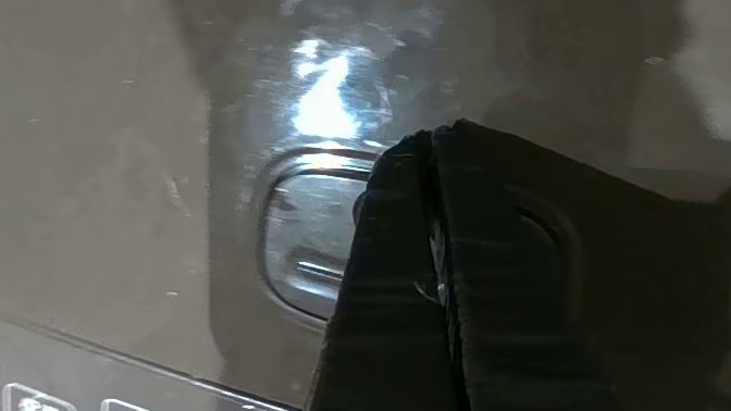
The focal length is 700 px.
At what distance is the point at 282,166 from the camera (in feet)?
0.47

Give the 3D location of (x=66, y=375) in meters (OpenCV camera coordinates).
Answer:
(-0.074, 0.042, 0.174)

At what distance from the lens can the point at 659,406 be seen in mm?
129

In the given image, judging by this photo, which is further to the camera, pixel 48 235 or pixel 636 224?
pixel 48 235

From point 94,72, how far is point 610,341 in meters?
0.12

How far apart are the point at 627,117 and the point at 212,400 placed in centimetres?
10.8

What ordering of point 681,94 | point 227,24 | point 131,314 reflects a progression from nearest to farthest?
point 681,94 → point 227,24 → point 131,314

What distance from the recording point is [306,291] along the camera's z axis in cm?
14.6

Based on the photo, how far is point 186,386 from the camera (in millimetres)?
163

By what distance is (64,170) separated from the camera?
160 mm

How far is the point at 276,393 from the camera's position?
155mm

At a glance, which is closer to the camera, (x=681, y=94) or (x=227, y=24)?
(x=681, y=94)

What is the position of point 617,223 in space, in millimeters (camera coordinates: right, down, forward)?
(44, 3, 122)

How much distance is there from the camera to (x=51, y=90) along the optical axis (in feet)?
0.51

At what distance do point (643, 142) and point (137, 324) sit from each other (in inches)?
4.58

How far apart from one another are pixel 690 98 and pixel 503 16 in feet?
0.11

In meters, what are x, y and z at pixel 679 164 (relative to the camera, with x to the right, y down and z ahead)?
(0.053, -0.007, 0.117)

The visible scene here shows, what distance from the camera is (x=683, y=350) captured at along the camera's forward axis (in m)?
0.12

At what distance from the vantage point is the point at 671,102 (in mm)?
115

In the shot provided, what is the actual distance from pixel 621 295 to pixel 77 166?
118 millimetres

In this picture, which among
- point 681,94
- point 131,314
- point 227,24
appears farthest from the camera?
point 131,314

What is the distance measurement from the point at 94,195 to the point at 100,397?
0.167 feet

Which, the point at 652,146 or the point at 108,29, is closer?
the point at 652,146
